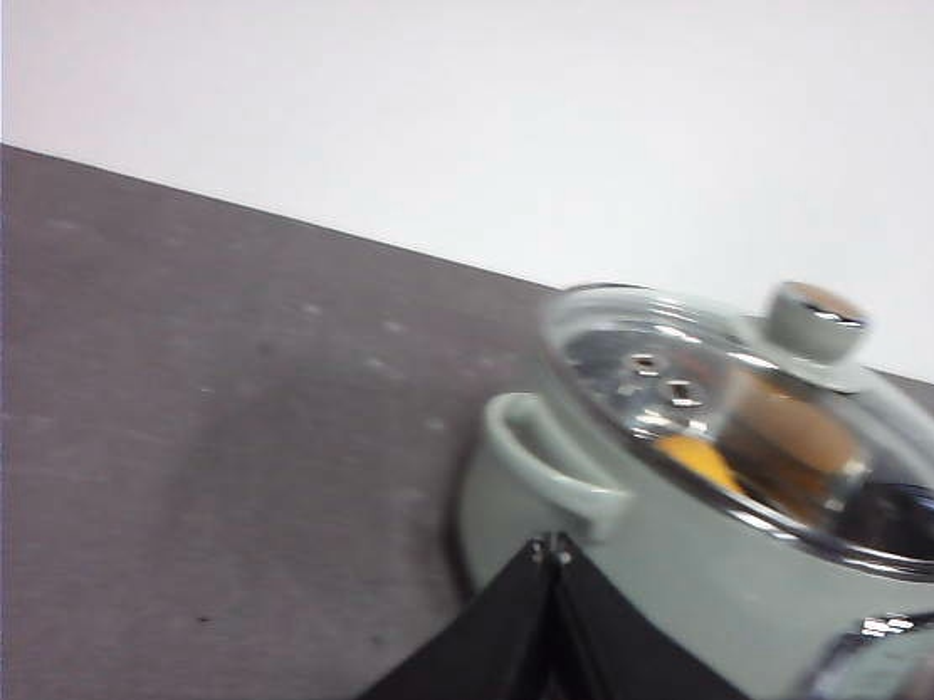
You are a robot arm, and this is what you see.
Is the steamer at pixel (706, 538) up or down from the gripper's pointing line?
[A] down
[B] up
[A] down

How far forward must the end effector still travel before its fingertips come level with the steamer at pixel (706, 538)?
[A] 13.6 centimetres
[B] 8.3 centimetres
[A] 13.6 centimetres

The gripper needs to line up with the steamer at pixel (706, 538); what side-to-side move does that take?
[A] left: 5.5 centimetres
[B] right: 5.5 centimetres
[B] right: 5.5 centimetres

